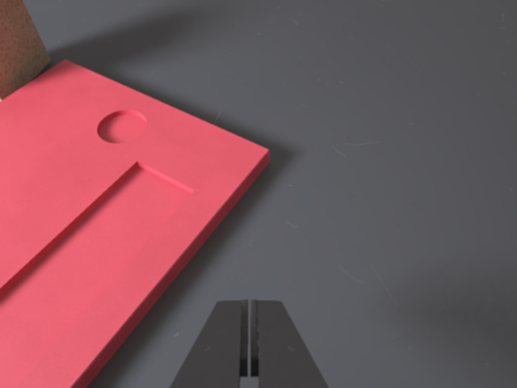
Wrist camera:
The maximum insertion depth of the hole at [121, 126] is 3 mm.
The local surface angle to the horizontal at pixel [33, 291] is 0 deg.
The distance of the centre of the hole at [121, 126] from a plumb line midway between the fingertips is 129 mm.
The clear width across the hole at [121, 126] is 25 mm.
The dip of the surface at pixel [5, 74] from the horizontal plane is 90 deg.
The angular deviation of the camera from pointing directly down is 38 deg.
